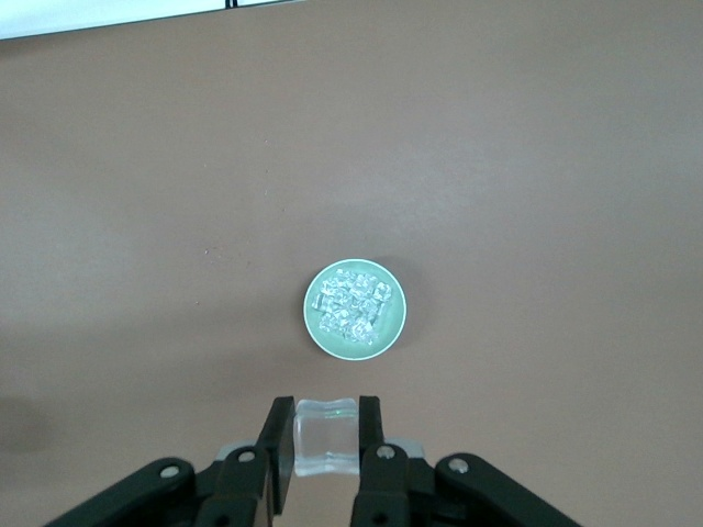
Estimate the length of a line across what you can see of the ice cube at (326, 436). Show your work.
Actual size ≈ 2.7 cm
Endpoints: (325, 400), (327, 473)
Size in the image = √((327 - 325)² + (473 - 400)²) = 73 px
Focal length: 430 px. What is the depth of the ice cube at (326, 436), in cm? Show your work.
Depth = focal length × actual size / size in the image = 430 × 2.7 / 73 = 15.9 cm
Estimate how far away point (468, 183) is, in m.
0.602
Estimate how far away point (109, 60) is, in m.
0.592
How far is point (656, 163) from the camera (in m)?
0.601
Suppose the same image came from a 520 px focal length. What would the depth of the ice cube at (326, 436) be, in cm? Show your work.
Depth = focal length × actual size / size in the image = 520 × 2.7 / 73 = 19.2 cm
